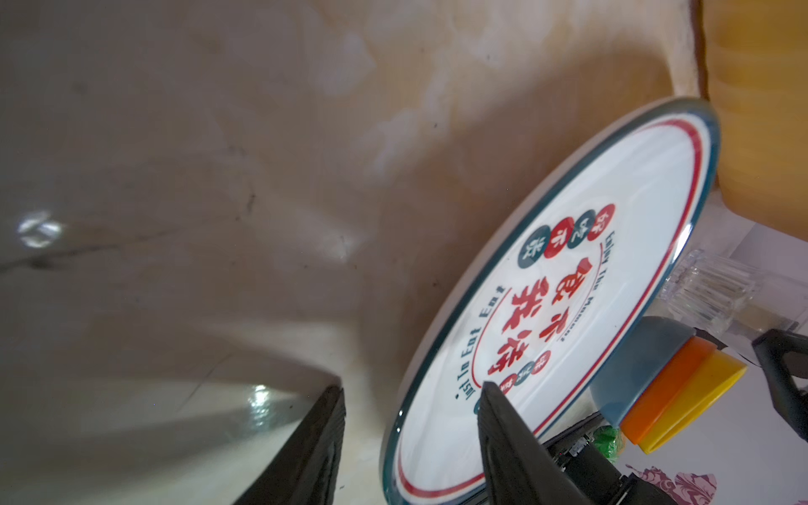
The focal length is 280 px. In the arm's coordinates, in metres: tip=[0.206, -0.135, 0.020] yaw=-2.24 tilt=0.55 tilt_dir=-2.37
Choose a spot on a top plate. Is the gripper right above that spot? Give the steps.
Top plate: pixel (559, 285)
Going straight down, the gripper lands at: (384, 368)
Offset right in the picture: about 0.091 m
Offset up in the picture: about 0.006 m
Picture right, in the arm's axes = (cos(yaw), sin(yaw)) = (cos(-2.24), sin(-2.24)) = (-0.620, -0.784)
Picture up, in the arm's axes = (-sin(yaw), cos(yaw)) = (0.784, -0.620)
Move = offset right * picture right + offset up * picture up = 0.091 * (-0.620, -0.784) + 0.006 * (0.784, -0.620) = (-0.052, -0.075) m
New position = tip + move = (0.206, -0.135) + (-0.052, -0.075) = (0.154, -0.210) m
Distance to move = sqrt((-0.052)^2 + (-0.075)^2) = 0.091 m
Lined up (within 0.02 m)? 0.091 >= 0.02, so no
